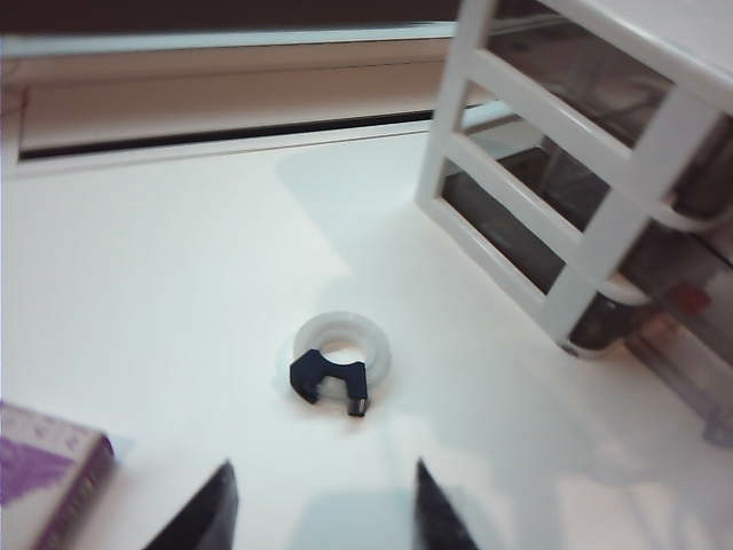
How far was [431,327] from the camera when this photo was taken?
29.4 centimetres

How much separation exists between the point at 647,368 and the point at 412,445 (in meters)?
0.145

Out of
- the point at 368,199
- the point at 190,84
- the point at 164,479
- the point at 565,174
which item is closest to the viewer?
the point at 164,479

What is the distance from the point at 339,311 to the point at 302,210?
87 mm

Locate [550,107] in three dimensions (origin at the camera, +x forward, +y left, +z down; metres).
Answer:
(0.245, -0.082, -0.080)

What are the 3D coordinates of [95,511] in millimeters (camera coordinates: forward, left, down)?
(211, 114, 95)

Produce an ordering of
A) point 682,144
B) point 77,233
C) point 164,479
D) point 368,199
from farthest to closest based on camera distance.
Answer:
point 368,199
point 77,233
point 164,479
point 682,144

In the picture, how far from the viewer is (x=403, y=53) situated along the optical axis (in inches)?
20.14

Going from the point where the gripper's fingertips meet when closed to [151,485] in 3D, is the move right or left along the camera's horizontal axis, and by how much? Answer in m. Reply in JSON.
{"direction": "left", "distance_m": 0.085}

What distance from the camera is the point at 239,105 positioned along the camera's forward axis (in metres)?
0.418

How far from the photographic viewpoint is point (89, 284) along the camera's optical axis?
0.285 m

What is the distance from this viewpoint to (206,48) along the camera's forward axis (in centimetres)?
47.2

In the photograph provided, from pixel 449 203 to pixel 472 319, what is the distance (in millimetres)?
83

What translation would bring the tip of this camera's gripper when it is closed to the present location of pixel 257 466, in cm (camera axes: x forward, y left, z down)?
(13.6, 4.3, 4.6)

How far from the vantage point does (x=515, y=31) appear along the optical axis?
0.256 m

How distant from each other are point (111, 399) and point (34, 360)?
45 millimetres

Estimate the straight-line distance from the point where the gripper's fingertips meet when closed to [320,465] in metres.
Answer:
0.148

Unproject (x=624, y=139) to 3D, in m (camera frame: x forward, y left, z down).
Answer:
(0.225, -0.107, -0.059)

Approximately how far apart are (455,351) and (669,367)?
0.122 meters

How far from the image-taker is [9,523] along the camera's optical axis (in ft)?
0.590

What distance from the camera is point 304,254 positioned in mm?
319

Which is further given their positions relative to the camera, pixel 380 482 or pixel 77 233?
pixel 77 233

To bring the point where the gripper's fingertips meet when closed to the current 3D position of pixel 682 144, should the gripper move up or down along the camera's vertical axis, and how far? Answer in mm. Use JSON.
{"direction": "up", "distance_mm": 87}

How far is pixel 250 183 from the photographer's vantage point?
35.7cm

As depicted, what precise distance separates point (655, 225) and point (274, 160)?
25.5 cm

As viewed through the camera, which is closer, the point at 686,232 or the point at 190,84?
the point at 686,232

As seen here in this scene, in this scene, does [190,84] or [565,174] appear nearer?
[565,174]
